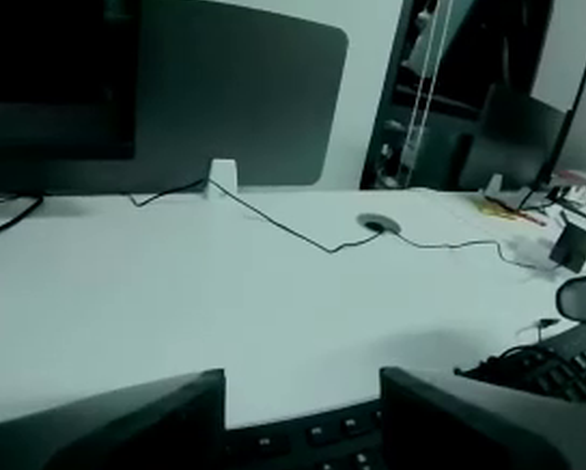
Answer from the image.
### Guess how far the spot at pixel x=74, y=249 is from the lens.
about 30 centimeters

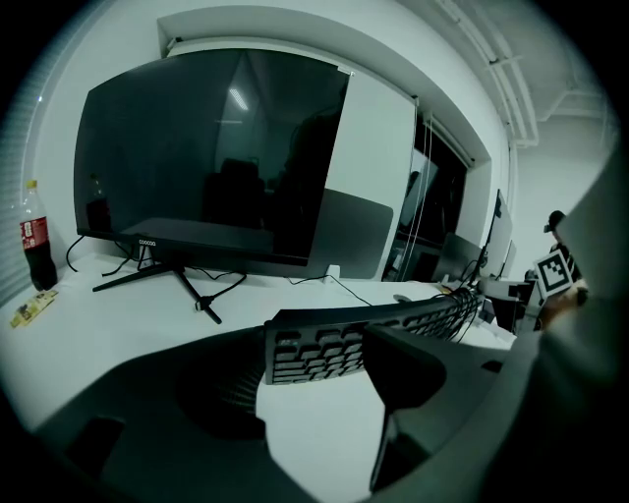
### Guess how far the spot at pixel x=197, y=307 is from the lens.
about 20 centimeters

